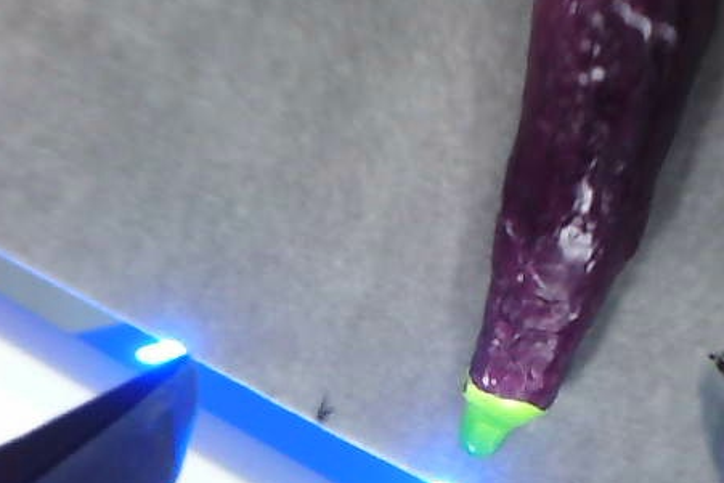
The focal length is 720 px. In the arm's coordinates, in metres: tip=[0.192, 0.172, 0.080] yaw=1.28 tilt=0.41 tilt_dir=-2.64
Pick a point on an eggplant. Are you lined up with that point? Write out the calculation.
Eggplant: at (612, 125)
Spot straight below the gripper: (509, 323)
Error right in the image ≈ 0.024 m
Error up in the image ≈ 0.048 m
Image right, in the arm's axes = (cos(yaw), sin(yaw)) = (cos(1.28), sin(1.28)) = (0.287, 0.958)
Image up, in the arm's axes = (-sin(yaw), cos(yaw)) = (-0.958, 0.287)
Move = error right × image right + error up × image up = 0.024 × (0.287, 0.958) + 0.048 × (-0.958, 0.287) = (-0.039, 0.037) m
Target = tip + move = (0.192, 0.172) + (-0.039, 0.037) = (0.153, 0.209) m
Length of the move = √((-0.039)² + 0.037²) = 0.054 m
Lined up (within 0.02 m)? 0.054 ≥ 0.02, so no
